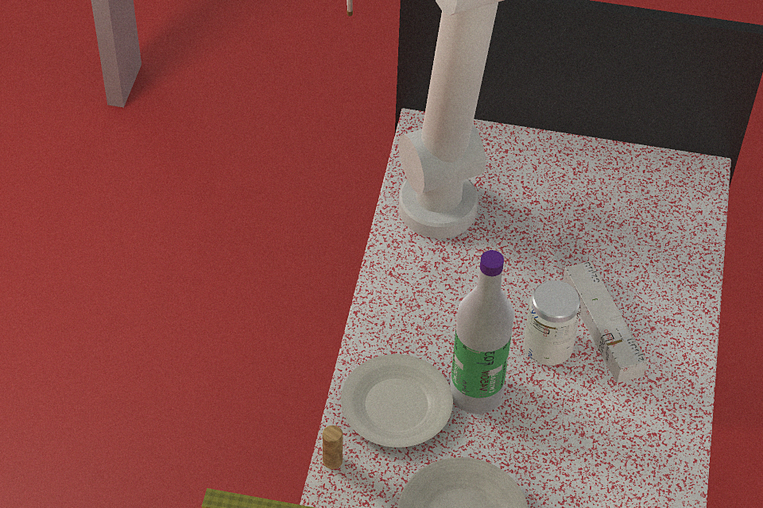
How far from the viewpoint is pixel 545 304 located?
2228 millimetres

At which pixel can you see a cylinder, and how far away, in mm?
(332, 447), 2143 mm

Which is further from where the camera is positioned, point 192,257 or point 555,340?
point 192,257

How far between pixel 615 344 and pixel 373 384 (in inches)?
13.84

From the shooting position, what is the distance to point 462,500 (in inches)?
84.89

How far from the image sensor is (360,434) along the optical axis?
220.6cm

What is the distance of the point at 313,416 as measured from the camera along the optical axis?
3.158 meters

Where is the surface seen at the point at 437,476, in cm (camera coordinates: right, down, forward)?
(7.6, 30.3, 216.7)

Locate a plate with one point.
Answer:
[396, 400]

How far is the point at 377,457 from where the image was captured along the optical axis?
220.1 centimetres

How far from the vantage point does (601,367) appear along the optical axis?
7.564 ft

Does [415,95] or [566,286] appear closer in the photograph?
[566,286]

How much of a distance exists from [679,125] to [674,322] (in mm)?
358

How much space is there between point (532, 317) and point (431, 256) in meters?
0.248

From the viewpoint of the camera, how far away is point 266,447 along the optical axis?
311.0 cm

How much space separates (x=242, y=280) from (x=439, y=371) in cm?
116.3

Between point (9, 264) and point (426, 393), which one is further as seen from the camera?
point (9, 264)

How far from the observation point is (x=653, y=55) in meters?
2.438

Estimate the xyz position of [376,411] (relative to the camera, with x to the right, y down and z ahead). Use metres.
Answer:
(-0.007, 0.222, 2.244)
